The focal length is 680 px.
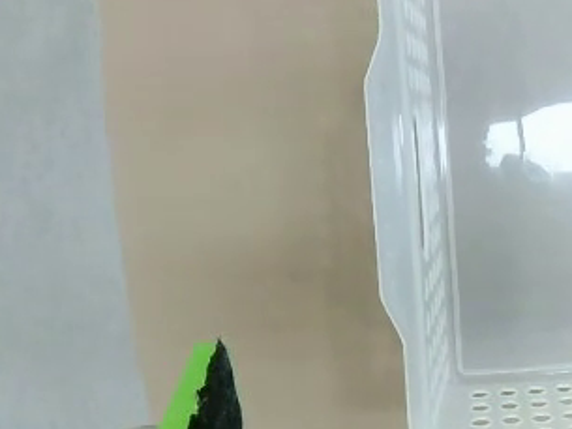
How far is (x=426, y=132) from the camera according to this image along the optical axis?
26.5 cm

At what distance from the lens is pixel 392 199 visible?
210 mm

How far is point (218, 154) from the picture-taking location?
0.300m

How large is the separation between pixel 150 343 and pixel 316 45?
16.1 centimetres

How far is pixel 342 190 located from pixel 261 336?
0.077 meters

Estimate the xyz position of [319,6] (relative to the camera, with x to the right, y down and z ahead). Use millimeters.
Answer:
(13, -88, 278)

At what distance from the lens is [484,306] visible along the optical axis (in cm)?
27.8

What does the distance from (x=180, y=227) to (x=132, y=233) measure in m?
0.026

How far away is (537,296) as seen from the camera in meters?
0.273

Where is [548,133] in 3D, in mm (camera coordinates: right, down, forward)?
(107, -32, 262)

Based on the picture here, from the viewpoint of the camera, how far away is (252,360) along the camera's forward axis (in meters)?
0.310

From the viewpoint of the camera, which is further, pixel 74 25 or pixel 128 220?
pixel 74 25

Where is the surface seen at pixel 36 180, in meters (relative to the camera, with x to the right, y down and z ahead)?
(-0.510, -0.059, 1.325)

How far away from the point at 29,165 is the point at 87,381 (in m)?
0.452

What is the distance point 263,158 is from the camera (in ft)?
0.966

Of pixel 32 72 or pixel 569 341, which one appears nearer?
pixel 569 341

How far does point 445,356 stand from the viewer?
0.271 metres

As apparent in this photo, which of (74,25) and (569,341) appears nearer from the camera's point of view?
(569,341)

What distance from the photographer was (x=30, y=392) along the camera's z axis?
1406 mm

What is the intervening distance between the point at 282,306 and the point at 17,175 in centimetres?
118.0

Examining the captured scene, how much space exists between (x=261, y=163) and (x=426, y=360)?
117 millimetres
